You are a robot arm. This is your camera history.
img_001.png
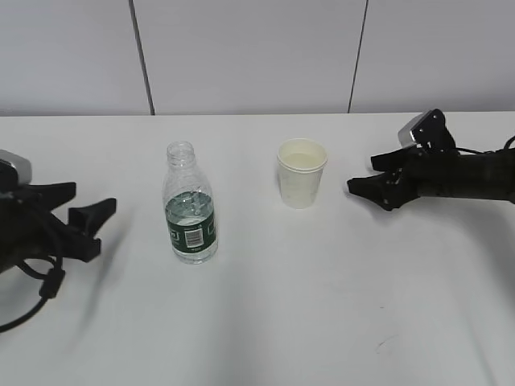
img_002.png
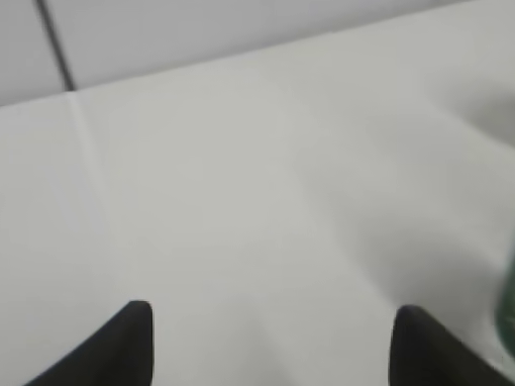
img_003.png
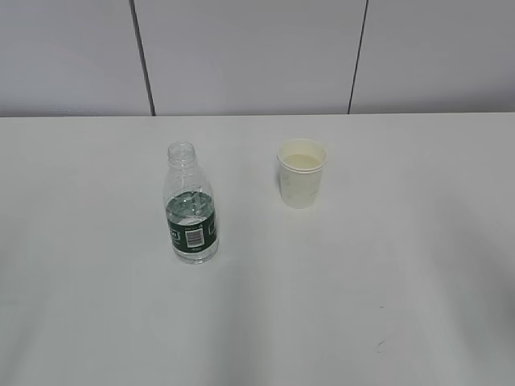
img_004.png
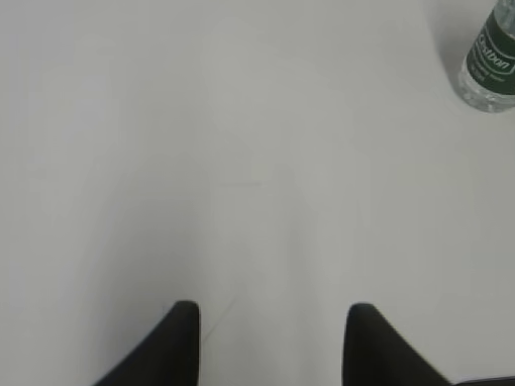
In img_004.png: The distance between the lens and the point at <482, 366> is 0.31 metres.
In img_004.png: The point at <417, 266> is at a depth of 0.35 metres.
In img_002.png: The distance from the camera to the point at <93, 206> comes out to 0.30 metres.
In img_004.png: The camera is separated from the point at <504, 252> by 0.36 metres.
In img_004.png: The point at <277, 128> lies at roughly 0.43 metres from the camera.
